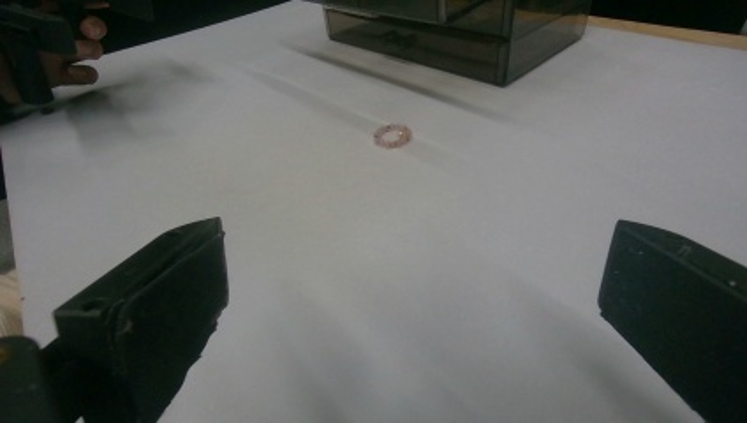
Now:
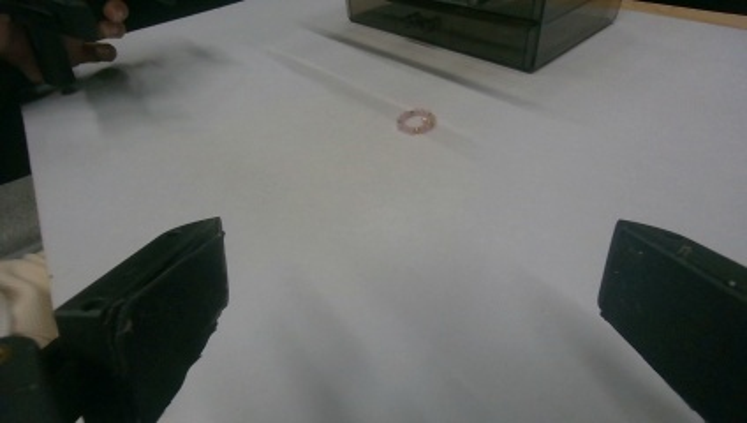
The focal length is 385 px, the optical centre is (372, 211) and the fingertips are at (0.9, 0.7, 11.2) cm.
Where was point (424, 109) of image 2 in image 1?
[399, 124]
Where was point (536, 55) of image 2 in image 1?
[507, 70]
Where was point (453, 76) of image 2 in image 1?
[428, 91]
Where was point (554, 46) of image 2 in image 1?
[525, 61]
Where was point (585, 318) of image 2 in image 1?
[581, 324]
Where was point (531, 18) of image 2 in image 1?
[500, 35]
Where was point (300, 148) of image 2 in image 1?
[279, 164]
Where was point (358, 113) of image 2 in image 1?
[336, 129]
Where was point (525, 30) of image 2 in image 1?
[497, 46]
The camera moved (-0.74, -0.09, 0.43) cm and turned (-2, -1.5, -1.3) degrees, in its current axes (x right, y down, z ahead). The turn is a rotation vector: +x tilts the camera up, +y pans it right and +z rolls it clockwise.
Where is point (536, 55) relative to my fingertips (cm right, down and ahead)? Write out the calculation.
Same point in image 1: (507, 70)
Lens distortion: small
Corrected for the turn = (507, 70) rotated by (2, 1.5, 1.3) degrees = (524, 56)
Shift in x = 524 - 536 = -12 px
Pixels from centre = 524 - 372 = 152 px
Depth = (focal length · move right - pixels from centre · move ahead) / shift = (385 · (-0.74) - 152 · 0.43) / (-12) = (-284.9 - 65.36) / (-12) = -350.26 / (-12) = 29.2 cm
Right of the camera = (x - centre x) · depth / focal length = (536 - 372) · 29.2 / 385 = 12.4 cm
Down from the camera = (y - centre y) · depth / focal length = (55 - 211) · 29.2 / 385 = -11.8 cm
From the fingertips = (right, down, depth) - fingertips = (12.4, -11.8, 29.2) - (0.9, 0.7, 11.2) = (11.5, -12.5, 18.0) cm
Between the fingers? no
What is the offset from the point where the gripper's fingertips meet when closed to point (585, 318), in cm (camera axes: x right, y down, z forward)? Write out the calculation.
Same point in image 1: (581, 324)
Lens distortion: small
Corrected for the turn = (581, 324) rotated by (2, 1.5, 1.3) degrees = (590, 316)
Shift in x = 590 - 585 = 5 px, too small to triangulate
Depth ≈ 14.8 cm
Right of the camera = (x - centre x) · depth / focal length = (585 - 372) · 14.8 / 385 = 8.2 cm
Down from the camera = (y - centre y) · depth / focal length = (318 - 211) · 14.8 / 385 = 4.1 cm
From the fingertips = (right, down, depth) - fingertips = (8.2, 4.1, 14.8) - (0.9, 0.7, 11.2) = (7.3, 3.4, 3.6) cm
Between the fingers? no
